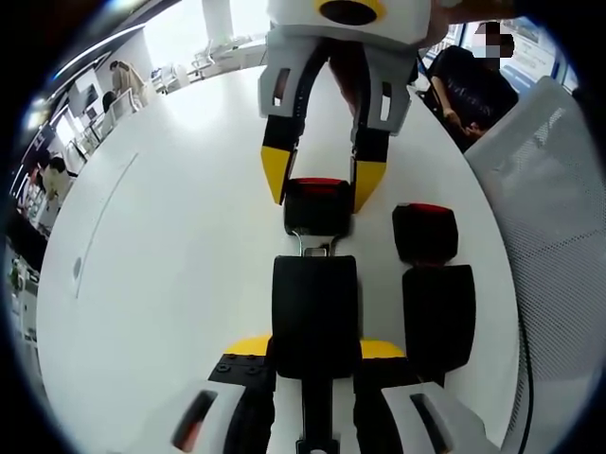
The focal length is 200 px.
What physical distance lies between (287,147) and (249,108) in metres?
0.214

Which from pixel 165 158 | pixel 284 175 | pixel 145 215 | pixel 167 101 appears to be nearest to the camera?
pixel 284 175

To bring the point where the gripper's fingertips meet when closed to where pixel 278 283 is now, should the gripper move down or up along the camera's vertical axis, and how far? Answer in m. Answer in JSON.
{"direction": "up", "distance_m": 0.035}

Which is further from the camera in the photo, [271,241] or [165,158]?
[165,158]

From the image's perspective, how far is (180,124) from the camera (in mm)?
255

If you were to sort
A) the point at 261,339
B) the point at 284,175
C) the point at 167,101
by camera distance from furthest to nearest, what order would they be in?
the point at 167,101, the point at 284,175, the point at 261,339

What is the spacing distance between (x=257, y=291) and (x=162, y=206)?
0.147m

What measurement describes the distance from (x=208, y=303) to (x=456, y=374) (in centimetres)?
20.3

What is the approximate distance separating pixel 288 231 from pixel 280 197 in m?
0.026

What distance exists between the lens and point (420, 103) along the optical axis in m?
0.279

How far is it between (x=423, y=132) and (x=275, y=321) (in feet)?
0.980

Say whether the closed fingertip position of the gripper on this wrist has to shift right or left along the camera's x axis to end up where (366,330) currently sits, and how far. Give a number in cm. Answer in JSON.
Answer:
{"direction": "right", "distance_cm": 3.4}

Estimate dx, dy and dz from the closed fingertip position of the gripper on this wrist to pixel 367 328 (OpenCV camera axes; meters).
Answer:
(0.035, 0.002, 0.006)

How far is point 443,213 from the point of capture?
131mm

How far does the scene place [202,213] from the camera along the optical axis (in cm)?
16.4

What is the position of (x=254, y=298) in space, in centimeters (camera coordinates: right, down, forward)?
(-4.0, 4.1, 13.1)

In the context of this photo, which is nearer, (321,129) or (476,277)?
(476,277)

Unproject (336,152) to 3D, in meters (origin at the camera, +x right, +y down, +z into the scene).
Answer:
(0.027, -0.092, 0.197)

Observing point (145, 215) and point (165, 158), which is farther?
point (165, 158)

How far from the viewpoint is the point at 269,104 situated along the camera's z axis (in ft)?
0.342

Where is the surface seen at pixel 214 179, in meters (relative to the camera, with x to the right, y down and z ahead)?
(-0.100, -0.062, 0.183)

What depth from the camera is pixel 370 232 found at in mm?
155

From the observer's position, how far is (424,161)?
0.197 metres

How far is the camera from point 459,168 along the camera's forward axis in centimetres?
19.6

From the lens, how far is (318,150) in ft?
0.648

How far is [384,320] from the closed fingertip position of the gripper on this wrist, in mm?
49

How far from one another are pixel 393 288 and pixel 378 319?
0.025 metres
